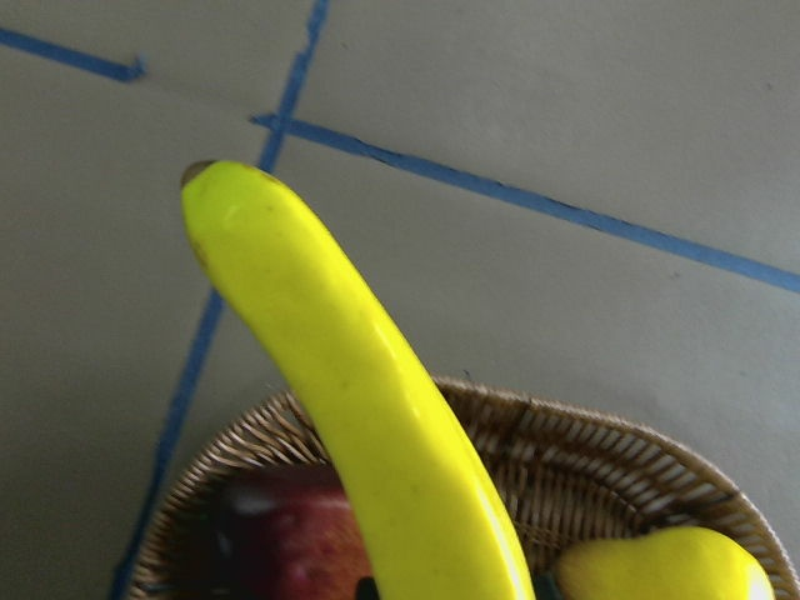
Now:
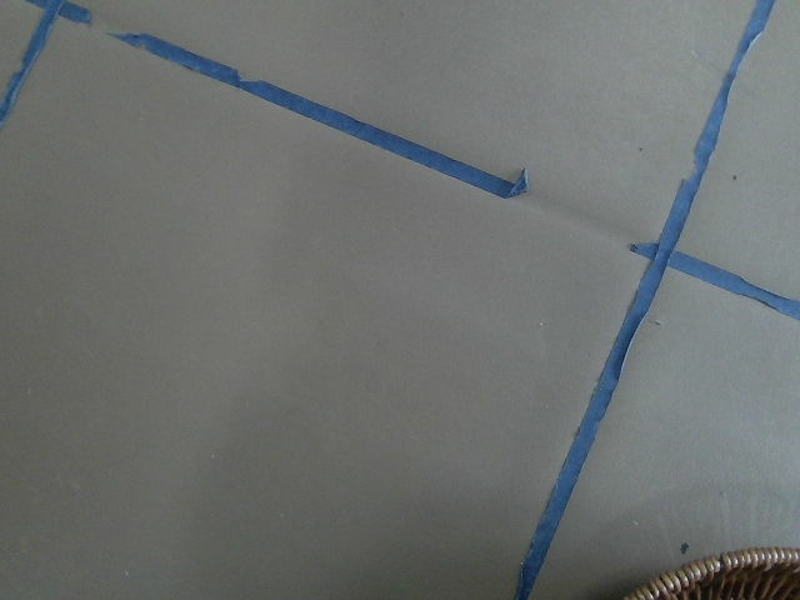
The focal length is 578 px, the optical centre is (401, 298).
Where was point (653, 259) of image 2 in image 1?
[273, 129]
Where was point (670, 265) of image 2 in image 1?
[290, 133]
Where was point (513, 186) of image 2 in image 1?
[129, 69]
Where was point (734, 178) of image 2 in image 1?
[345, 47]
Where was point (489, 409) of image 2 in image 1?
[113, 290]
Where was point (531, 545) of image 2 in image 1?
[162, 422]
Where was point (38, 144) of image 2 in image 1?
out of view
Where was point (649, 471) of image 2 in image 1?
hidden
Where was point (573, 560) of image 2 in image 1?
[206, 431]
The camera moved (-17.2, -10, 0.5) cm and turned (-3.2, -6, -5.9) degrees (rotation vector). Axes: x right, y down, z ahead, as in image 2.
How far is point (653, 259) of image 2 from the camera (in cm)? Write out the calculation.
In image 1: (273, 129)
Lens distortion: small
Corrected for the turn = (273, 129) rotated by (3.2, 6, 5.9) degrees = (353, 87)
Disparity in x = 353 - 653 = -300 px
Pixels from centre = 353 - 401 = -48 px
Depth = (focal length × move right - pixels from centre × move ahead) / disparity = (578 × (-17.2) - (-48) × 0.5) / (-300) = (-9941.6 - (-24)) / (-300) = -9917.6 / (-300) = 33.1 cm
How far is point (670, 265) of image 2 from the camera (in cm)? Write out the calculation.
In image 1: (290, 133)
Lens distortion: small
Corrected for the turn = (290, 133) rotated by (3.2, 6, 5.9) degrees = (369, 92)
Disparity in x = 369 - 670 = -301 px
Pixels from centre = 369 - 401 = -32 px
Depth = (focal length × move right - pixels from centre × move ahead) / disparity = (578 × (-17.2) - (-32) × 0.5) / (-301) = (-9941.6 - (-16)) / (-301) = -9925.6 / (-301) = 33.0 cm
